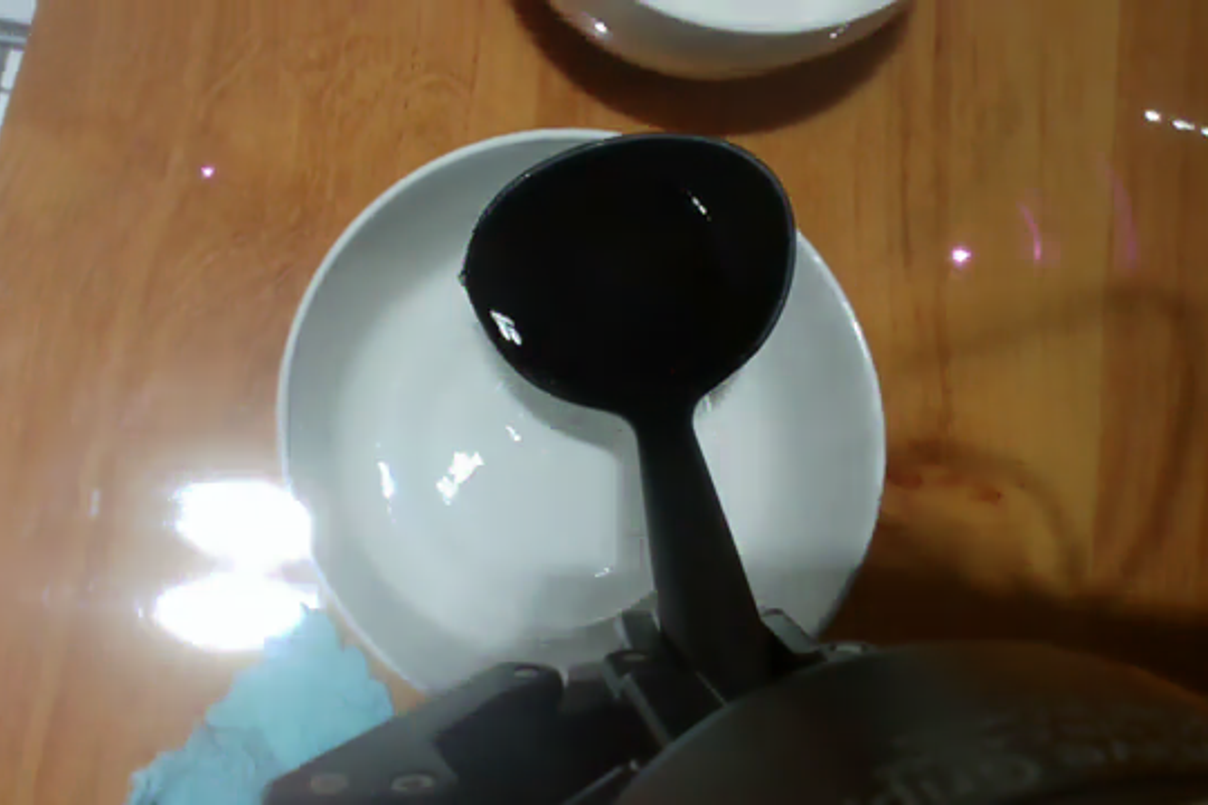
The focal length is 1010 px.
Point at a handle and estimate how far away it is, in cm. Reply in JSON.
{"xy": [710, 622], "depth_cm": 15.5}
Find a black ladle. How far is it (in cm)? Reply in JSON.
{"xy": [627, 276], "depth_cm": 24.7}
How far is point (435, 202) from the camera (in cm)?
33.9
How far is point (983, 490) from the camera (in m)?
0.409
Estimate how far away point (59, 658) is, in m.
0.340
